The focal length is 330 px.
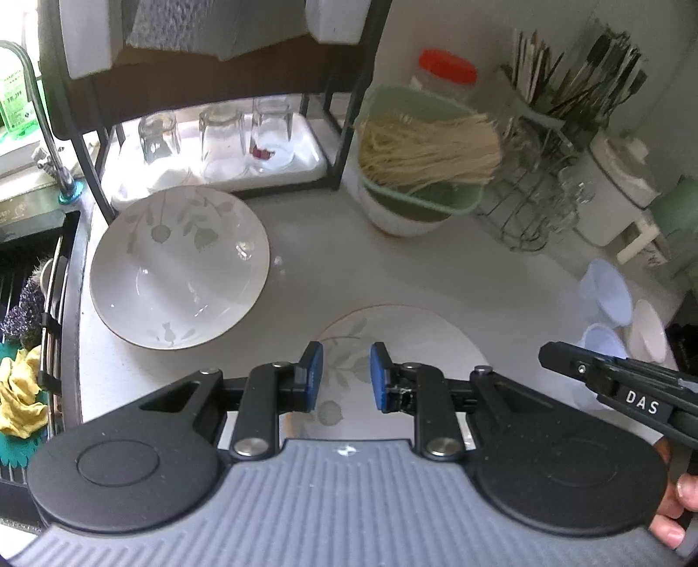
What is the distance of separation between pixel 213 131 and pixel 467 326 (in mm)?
366

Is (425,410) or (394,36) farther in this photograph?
(394,36)

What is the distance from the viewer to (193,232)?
0.323m

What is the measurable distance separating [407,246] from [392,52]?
0.296 metres

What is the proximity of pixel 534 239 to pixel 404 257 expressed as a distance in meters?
0.242

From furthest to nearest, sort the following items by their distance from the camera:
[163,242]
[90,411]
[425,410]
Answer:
[163,242] → [90,411] → [425,410]

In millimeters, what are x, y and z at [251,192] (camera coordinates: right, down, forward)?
(-113, -95, 364)

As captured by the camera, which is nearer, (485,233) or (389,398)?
(389,398)

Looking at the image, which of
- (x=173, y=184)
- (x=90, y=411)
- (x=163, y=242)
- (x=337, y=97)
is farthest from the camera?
(x=337, y=97)

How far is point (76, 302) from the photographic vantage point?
0.252 meters

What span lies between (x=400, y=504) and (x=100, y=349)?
12.30 inches

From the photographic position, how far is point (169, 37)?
0.185 m

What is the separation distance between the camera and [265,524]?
0.127 feet

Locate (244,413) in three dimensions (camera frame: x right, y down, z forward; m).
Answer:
(-0.026, 0.035, 0.073)

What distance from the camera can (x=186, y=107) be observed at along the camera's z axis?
306mm

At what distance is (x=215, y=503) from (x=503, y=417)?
2.60 inches

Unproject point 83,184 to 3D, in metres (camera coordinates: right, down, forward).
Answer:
(-0.368, -0.123, 0.329)

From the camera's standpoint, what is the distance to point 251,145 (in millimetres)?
379

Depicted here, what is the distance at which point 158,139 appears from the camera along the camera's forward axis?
0.313 meters

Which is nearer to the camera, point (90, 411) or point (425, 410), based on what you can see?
point (425, 410)

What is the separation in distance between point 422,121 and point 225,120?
219 millimetres

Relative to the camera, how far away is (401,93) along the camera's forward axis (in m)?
0.314

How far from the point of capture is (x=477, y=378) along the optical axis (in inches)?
3.75
